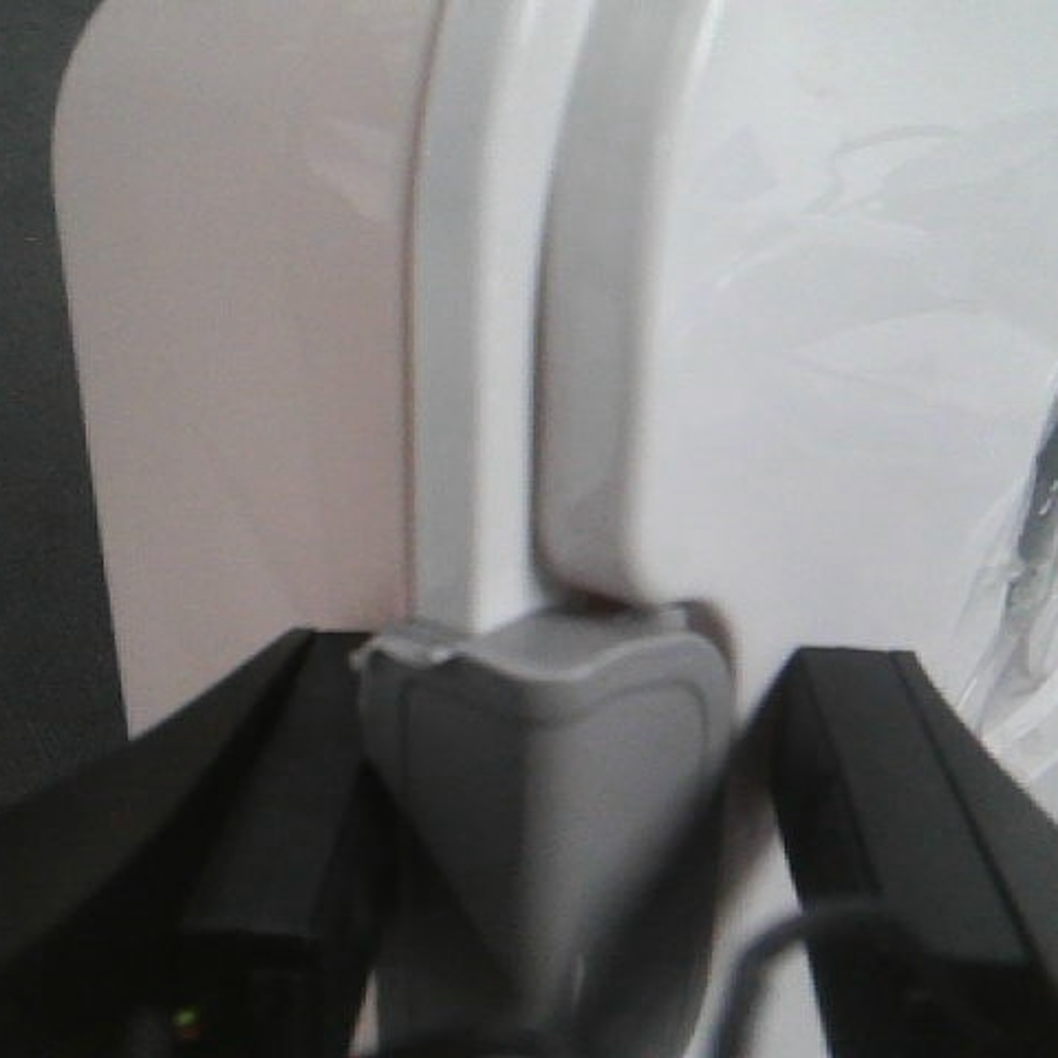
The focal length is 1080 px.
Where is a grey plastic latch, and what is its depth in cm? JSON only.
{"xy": [549, 748], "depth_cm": 8.5}
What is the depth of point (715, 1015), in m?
0.14
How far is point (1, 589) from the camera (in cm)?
30.5
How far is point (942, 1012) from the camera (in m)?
0.07
